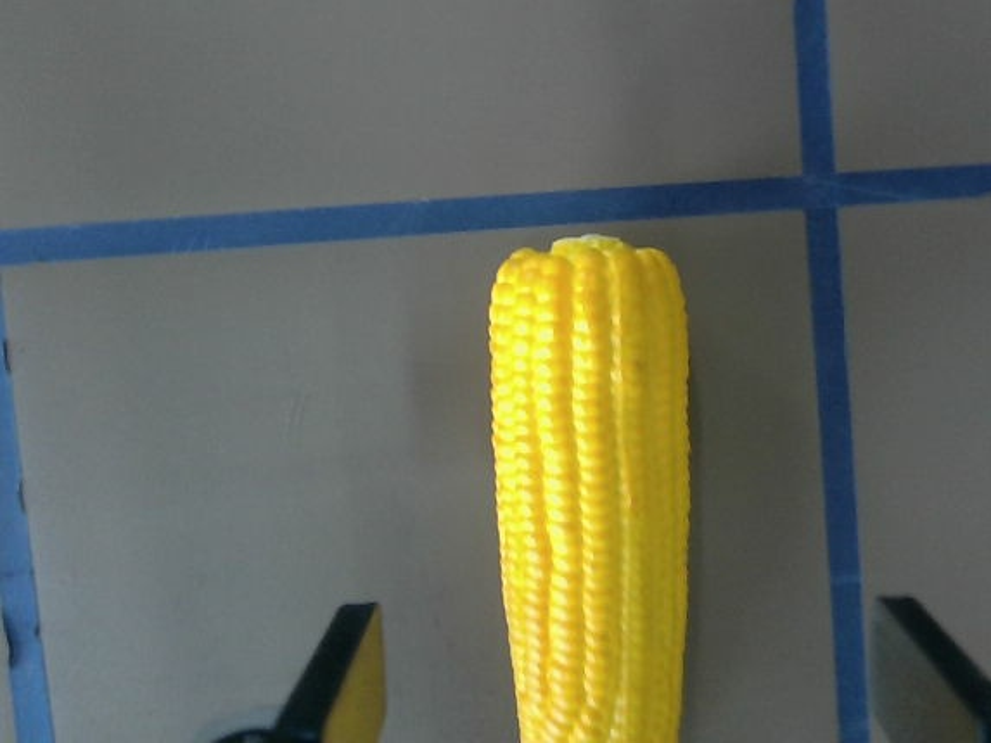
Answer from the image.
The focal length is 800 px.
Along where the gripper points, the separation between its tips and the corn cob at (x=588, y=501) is 3.6 centimetres.
